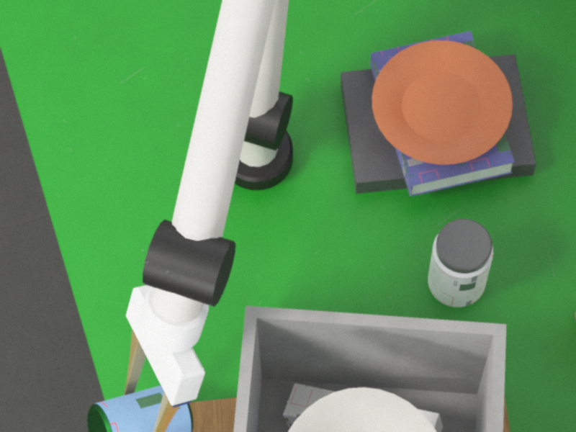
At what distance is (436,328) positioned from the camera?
195.9 cm

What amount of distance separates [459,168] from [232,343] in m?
0.369

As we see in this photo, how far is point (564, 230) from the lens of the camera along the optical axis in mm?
2248

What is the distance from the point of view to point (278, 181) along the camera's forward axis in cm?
227.0

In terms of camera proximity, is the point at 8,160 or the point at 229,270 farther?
the point at 8,160

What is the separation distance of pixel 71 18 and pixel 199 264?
0.707m

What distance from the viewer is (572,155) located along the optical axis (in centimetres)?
229.2

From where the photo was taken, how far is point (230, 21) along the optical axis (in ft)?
6.039

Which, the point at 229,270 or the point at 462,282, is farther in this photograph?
the point at 462,282

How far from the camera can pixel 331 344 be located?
79.87 inches

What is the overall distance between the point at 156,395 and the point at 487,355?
39.7 centimetres

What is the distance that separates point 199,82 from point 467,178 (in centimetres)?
39.7

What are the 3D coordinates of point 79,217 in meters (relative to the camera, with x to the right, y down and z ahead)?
(-0.276, 0.001, 2.264)

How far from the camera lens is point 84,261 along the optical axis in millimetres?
2238

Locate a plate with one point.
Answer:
(442, 102)

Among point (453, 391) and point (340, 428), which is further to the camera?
point (453, 391)

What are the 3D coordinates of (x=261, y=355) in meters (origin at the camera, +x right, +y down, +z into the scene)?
(-0.033, 0.170, 2.084)

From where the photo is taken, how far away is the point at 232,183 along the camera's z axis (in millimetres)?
1838
